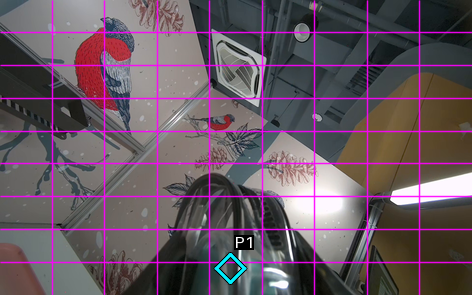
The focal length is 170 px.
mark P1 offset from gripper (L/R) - left by 0.2 cm
